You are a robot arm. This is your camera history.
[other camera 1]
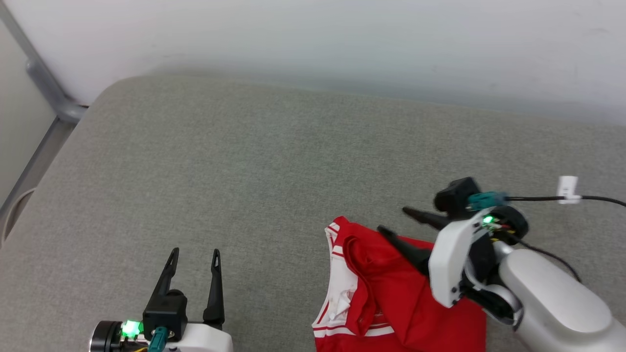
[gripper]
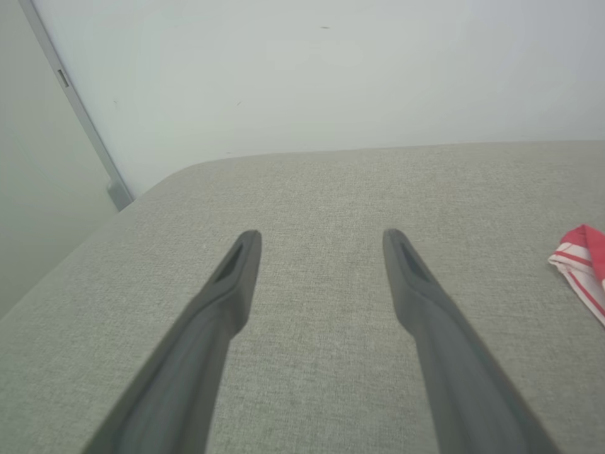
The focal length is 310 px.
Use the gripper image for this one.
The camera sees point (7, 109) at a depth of 62.5 centimetres.
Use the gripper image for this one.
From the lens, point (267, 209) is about 35.4 centimetres away.
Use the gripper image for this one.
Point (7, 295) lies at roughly 64.6 centimetres from the camera.
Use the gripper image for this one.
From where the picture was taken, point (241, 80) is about 64.9 centimetres away.
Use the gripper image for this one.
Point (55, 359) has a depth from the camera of 25.2 centimetres.
